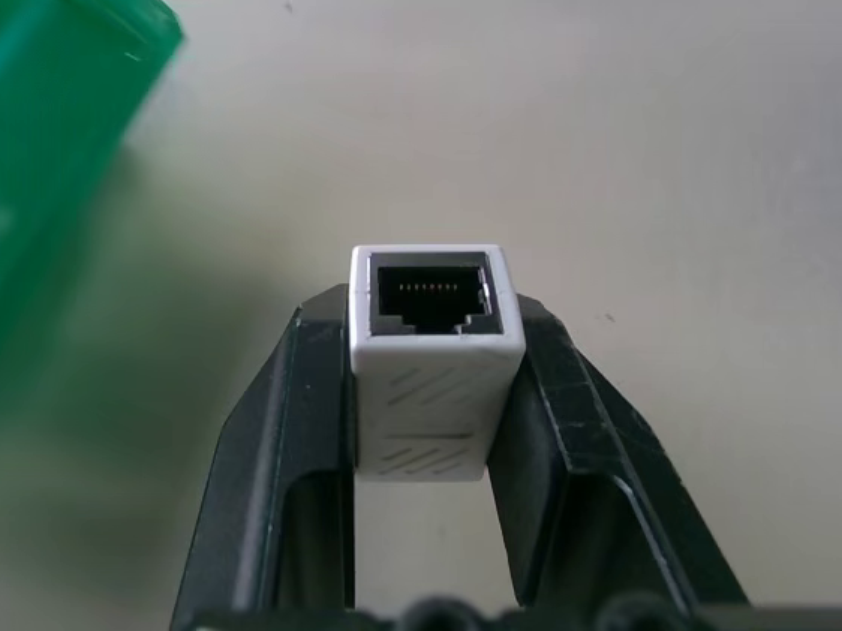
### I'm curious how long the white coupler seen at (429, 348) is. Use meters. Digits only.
0.033

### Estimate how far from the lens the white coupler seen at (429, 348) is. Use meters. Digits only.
0.068

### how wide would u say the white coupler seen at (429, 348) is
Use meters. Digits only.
0.020

